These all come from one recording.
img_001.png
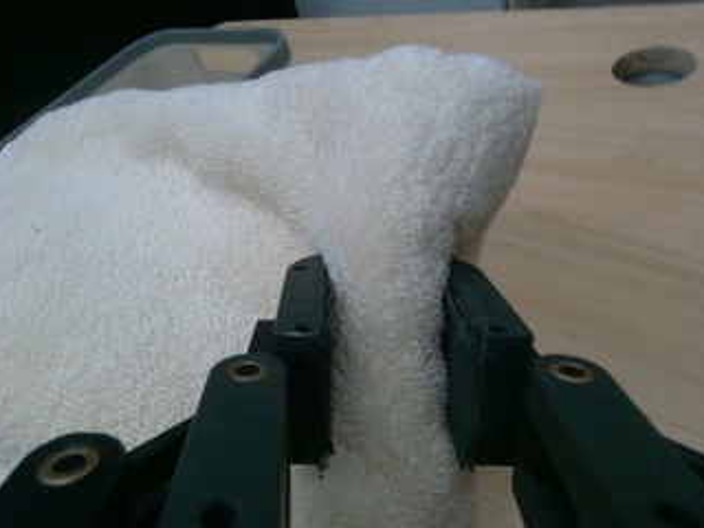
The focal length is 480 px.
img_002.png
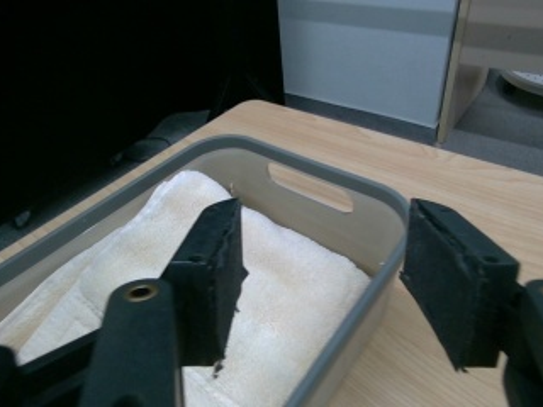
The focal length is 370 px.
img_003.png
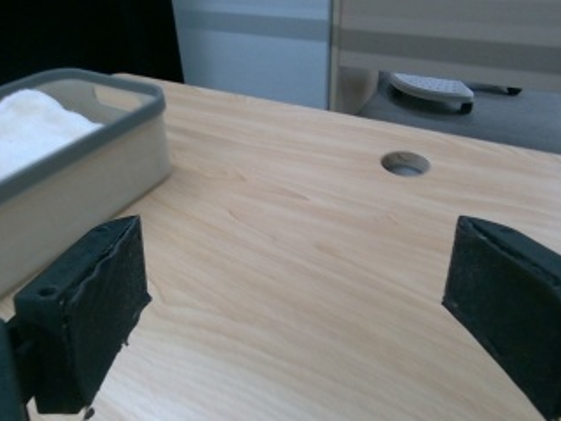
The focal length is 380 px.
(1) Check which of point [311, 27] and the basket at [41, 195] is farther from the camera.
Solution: Point [311, 27]
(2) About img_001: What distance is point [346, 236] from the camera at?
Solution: About 95mm
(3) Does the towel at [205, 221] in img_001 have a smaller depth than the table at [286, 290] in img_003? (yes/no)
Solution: Yes
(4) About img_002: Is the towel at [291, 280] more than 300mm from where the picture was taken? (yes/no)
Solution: No
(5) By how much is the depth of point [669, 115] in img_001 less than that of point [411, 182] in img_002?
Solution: 74mm
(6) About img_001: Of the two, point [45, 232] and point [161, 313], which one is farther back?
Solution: Point [45, 232]
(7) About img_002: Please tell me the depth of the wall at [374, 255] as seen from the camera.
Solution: About 267mm
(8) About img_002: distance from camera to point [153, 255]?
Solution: About 248mm
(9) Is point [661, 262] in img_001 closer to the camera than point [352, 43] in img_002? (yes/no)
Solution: Yes
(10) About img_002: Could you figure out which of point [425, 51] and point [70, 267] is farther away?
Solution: Point [425, 51]
